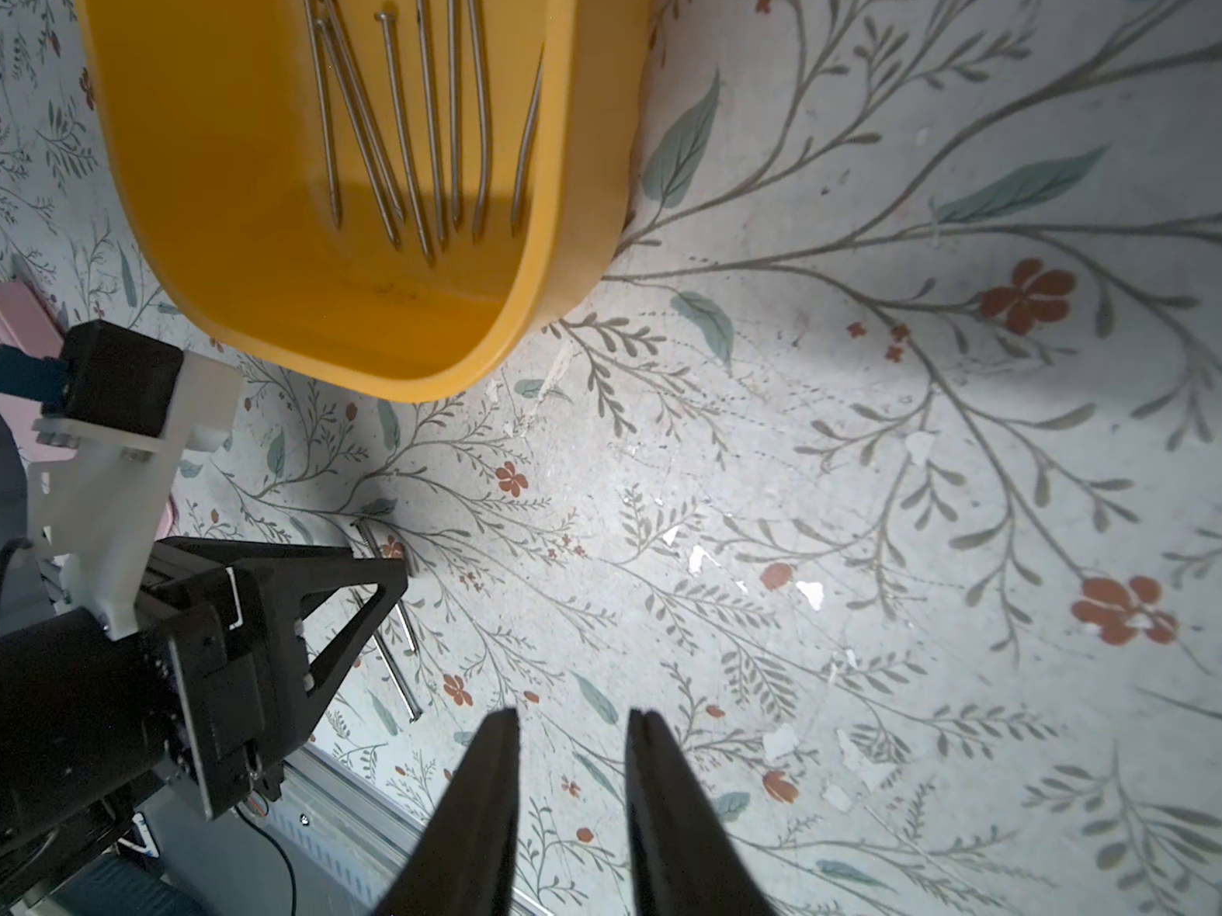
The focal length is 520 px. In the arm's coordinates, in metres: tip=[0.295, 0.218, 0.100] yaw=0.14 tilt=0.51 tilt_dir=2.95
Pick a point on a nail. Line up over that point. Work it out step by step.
Nail: pixel (385, 18)
Spot straight below the gripper: (715, 526)
Gap right in the image ≈ -0.116 m
Gap up in the image ≈ 0.149 m
Image right, in the arm's axes = (cos(yaw), sin(yaw)) = (cos(0.14), sin(0.14)) = (0.990, 0.140)
Image up, in the arm's axes = (-sin(yaw), cos(yaw)) = (-0.140, 0.990)
Move = gap right * image right + gap up * image up = -0.116 * (0.990, 0.140) + 0.149 * (-0.140, 0.990) = (-0.136, 0.131) m
New position = tip + move = (0.295, 0.218) + (-0.136, 0.131) = (0.159, 0.349) m
Distance to move = sqrt((-0.136)^2 + 0.131^2) = 0.189 m
Lined up already (within 0.02 m)? 0.189 >= 0.02, so no
